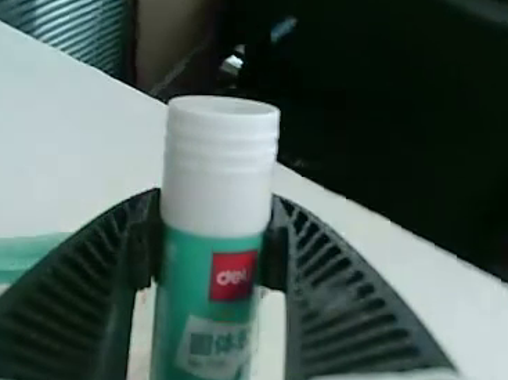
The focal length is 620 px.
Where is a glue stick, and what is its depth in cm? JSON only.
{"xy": [216, 180], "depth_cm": 12.6}
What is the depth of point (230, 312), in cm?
12.7
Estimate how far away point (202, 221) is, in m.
0.13
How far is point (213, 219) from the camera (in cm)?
12.6
